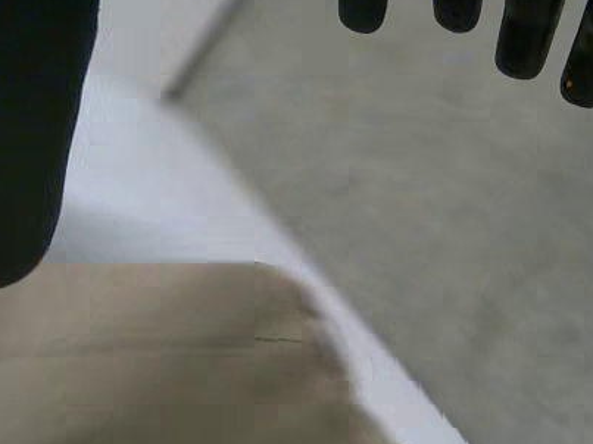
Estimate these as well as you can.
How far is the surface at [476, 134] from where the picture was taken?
Roughly 62.8 cm
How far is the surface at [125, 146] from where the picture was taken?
Roughly 64.3 cm
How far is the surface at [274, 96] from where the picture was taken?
Roughly 81.5 cm
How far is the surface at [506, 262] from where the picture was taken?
Roughly 58.4 cm
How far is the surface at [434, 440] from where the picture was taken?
Roughly 53.4 cm
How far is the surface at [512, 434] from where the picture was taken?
Roughly 55.0 cm
